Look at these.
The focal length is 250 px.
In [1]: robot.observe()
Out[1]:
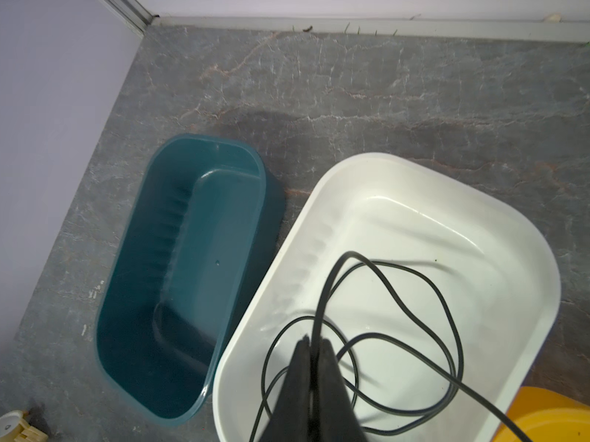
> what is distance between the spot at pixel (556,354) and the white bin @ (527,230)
About 4 inches
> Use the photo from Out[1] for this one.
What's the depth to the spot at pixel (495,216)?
About 6 inches
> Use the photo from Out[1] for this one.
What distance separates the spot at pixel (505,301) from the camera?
About 6 inches
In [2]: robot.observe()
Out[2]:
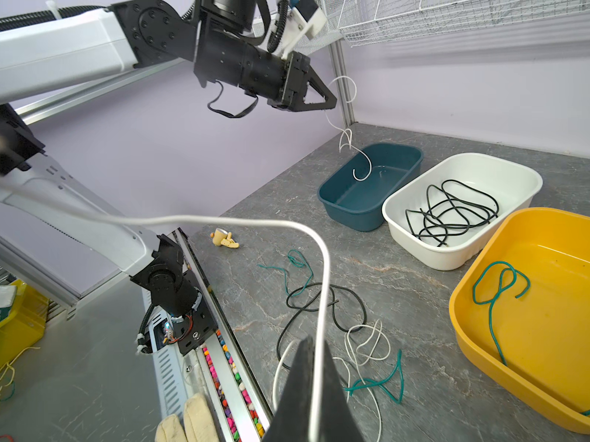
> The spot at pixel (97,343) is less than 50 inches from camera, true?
Yes
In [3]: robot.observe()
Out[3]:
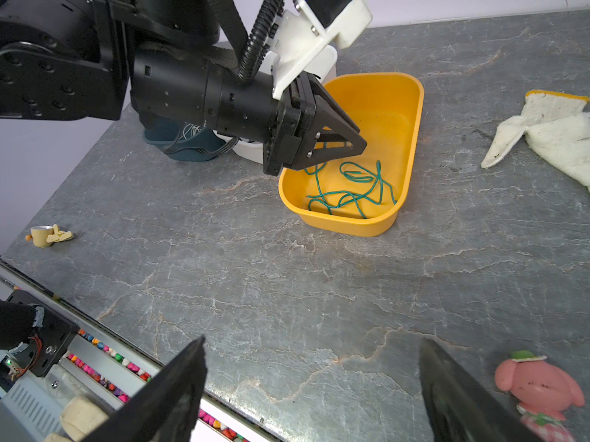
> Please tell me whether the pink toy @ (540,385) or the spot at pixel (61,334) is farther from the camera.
The spot at pixel (61,334)
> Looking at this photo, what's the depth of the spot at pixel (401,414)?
About 10 inches
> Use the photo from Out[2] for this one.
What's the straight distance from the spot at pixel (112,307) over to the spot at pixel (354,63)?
About 38 inches
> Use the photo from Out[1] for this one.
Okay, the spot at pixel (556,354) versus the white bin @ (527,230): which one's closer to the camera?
The white bin @ (527,230)
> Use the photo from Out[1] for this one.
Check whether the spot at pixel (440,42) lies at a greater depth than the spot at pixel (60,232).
No
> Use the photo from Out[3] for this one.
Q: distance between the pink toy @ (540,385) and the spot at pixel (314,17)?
About 12 inches
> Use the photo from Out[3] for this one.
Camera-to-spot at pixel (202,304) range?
About 14 inches
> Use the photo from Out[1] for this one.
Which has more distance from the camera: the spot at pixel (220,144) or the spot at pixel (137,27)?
The spot at pixel (137,27)
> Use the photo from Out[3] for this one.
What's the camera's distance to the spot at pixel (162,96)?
About 7 inches
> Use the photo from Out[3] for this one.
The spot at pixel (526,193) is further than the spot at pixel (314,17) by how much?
About 5 inches
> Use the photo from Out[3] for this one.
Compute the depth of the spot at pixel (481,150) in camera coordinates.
About 13 inches
